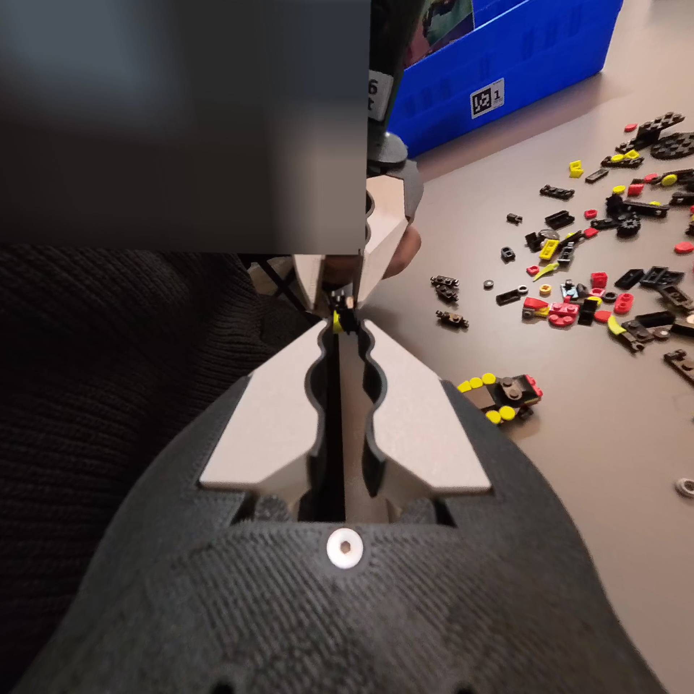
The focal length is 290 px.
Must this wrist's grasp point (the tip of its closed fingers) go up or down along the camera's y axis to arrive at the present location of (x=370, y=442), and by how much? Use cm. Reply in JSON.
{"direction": "down", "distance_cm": 3.9}

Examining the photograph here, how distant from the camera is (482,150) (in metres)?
0.373

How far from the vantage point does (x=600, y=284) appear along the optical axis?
0.681 ft

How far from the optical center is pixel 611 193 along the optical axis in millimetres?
252

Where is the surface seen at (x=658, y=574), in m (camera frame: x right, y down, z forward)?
(0.136, 0.100, 0.128)

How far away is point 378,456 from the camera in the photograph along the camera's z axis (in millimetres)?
71

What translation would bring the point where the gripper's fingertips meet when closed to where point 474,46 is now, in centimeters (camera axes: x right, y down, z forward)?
(14.7, -33.2, 18.3)

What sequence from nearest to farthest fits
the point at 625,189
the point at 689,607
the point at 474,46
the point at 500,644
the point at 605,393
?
the point at 500,644 → the point at 689,607 → the point at 605,393 → the point at 625,189 → the point at 474,46

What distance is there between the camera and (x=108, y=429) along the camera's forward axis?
0.442ft

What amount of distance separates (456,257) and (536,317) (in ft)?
0.336

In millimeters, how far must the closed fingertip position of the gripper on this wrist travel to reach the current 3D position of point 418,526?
111

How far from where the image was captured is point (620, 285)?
203 mm

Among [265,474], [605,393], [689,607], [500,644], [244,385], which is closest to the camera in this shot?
[500,644]

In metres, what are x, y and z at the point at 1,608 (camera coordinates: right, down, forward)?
(-0.117, 0.089, 0.099)

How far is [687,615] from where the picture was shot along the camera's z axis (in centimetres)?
11.9

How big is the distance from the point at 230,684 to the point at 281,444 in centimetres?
4.0

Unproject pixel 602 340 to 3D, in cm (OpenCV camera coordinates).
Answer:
(16.7, -0.4, 19.1)

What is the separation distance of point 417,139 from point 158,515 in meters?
0.511

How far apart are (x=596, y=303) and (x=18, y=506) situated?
0.316 meters

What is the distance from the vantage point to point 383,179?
0.183 meters

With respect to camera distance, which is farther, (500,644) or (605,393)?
(605,393)

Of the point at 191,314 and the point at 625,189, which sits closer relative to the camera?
the point at 191,314

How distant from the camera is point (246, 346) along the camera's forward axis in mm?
226

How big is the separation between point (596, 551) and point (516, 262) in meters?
0.209

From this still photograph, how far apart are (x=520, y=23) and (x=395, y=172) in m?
0.319

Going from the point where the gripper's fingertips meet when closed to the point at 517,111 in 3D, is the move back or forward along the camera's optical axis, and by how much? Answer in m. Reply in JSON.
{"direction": "forward", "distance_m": 0.238}

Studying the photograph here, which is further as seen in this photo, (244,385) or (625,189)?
(625,189)
